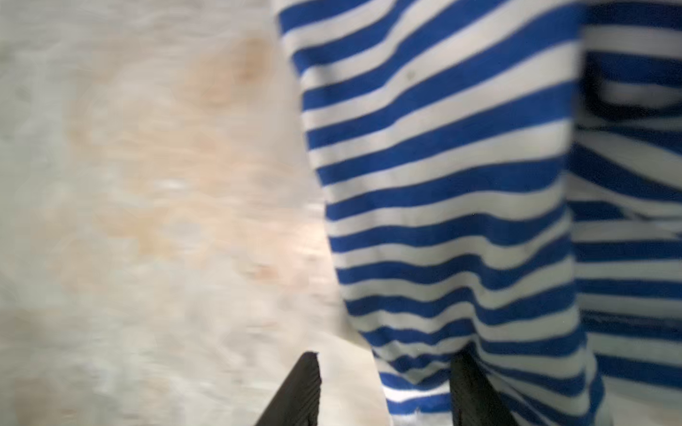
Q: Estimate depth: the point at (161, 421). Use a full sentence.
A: The range from the camera to the point at (161, 421) is 0.170 m.
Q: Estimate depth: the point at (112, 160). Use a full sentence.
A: The range from the camera to the point at (112, 160) is 0.128 m.
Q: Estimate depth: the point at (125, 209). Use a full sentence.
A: The range from the camera to the point at (125, 209) is 0.134 m.
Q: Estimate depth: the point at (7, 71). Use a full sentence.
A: The range from the camera to the point at (7, 71) is 0.134 m.
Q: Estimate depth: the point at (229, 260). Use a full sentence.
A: The range from the camera to the point at (229, 260) is 0.121 m.
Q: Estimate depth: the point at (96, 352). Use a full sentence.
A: The range from the camera to the point at (96, 352) is 0.172 m.
